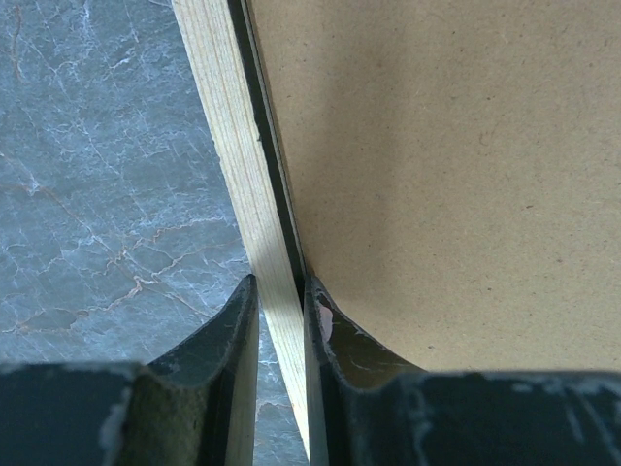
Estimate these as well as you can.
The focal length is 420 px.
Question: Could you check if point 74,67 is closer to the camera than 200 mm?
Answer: Yes.

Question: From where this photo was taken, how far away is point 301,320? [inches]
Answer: 6.7 in.

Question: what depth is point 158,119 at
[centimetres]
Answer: 15.5 cm.

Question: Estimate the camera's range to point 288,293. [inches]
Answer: 6.4 in.

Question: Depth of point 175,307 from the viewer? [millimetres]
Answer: 208 mm.

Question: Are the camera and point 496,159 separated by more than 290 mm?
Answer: No.

